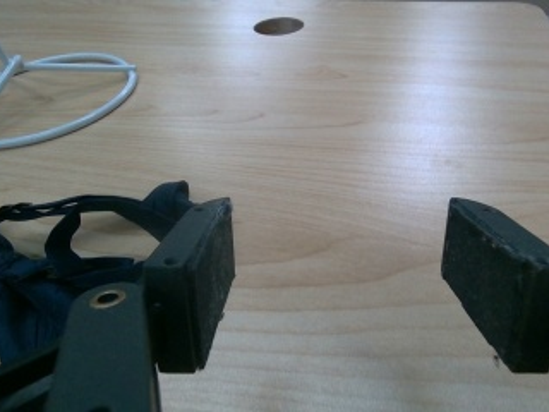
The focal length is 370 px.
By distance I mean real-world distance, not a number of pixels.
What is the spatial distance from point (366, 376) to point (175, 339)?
7.9cm

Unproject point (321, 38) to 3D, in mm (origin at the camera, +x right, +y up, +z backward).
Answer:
(43, 151, -333)

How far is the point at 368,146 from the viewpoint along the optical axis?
8.39 inches

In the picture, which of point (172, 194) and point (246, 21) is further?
point (246, 21)

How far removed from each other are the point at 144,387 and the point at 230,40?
13.73 inches

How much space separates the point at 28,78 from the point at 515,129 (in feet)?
1.22

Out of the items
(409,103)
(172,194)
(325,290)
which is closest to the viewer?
(325,290)

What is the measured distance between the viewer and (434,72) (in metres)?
0.27

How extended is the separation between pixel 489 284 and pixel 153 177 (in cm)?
18.2

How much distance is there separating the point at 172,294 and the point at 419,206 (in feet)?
0.46

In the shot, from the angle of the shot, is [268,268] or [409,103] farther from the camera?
[409,103]

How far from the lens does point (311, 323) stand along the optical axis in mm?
141

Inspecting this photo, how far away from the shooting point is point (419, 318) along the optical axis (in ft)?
0.45

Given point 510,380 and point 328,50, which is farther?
point 328,50

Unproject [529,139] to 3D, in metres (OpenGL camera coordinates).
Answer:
(0.148, 0.038, -0.202)

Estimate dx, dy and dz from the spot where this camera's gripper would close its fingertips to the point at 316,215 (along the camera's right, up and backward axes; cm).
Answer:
(0.1, 0.2, -6.9)

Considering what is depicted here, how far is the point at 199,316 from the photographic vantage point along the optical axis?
0.07 m

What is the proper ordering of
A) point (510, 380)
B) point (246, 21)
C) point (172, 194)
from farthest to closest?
point (246, 21) → point (172, 194) → point (510, 380)

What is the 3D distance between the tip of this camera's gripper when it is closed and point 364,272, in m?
0.05

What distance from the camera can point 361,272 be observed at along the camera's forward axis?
0.15m

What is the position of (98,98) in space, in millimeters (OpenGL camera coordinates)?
(-129, 80, -289)

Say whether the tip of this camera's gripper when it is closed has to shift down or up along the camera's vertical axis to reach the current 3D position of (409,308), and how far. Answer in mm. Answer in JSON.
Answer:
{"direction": "down", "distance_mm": 33}

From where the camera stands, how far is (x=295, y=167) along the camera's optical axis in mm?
208

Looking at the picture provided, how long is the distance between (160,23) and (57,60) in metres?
0.11

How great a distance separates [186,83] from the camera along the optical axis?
293mm

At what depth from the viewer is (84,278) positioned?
146 millimetres

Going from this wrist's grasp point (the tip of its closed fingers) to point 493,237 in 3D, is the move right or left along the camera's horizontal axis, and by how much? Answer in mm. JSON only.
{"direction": "right", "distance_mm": 26}
